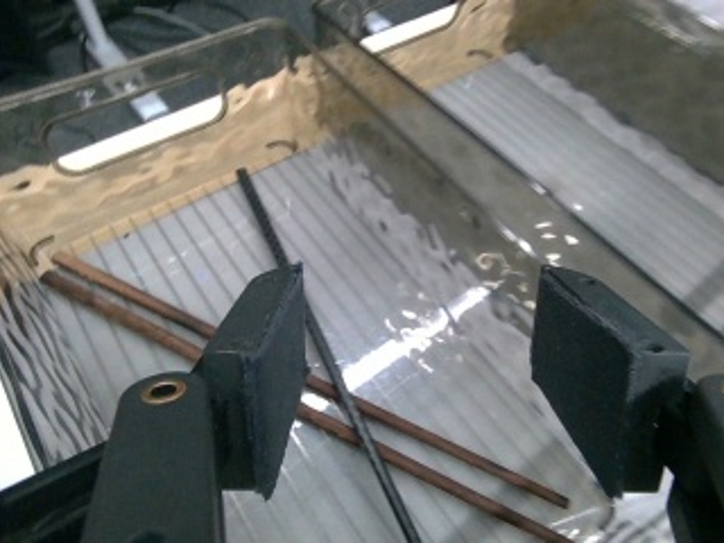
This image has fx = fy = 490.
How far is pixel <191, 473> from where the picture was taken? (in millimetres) 54mm
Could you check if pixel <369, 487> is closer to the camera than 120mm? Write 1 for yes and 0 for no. 0
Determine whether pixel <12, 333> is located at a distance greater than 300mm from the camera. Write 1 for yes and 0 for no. 0
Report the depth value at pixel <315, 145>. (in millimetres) 269mm
